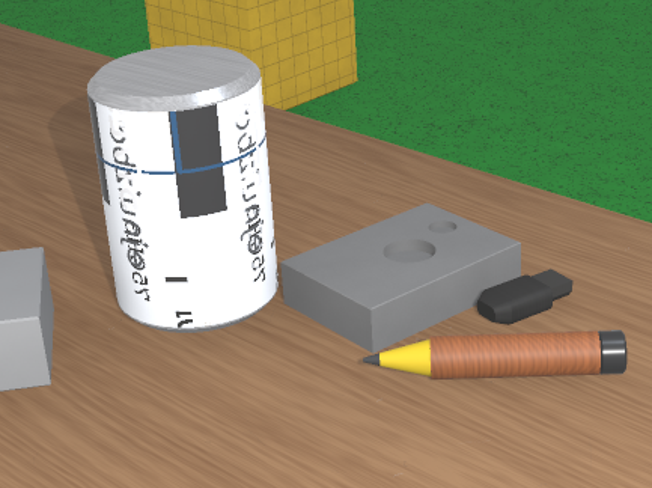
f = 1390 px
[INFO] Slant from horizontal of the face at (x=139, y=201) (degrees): 90
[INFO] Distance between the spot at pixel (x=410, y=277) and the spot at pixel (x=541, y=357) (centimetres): 7.6
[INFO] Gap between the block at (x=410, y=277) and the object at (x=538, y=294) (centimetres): 0.5
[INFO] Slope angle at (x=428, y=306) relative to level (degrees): 90
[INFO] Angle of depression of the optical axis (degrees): 26
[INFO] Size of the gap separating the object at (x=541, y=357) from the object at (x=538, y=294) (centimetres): 2.9
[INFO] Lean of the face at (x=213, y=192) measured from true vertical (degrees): 0
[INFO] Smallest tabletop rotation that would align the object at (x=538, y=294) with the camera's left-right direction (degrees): 32
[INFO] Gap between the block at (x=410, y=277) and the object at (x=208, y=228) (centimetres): 0.4
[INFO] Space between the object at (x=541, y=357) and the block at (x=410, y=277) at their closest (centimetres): 1.7
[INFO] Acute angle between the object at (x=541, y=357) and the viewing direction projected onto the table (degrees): 86
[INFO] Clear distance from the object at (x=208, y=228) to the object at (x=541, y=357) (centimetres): 7.1
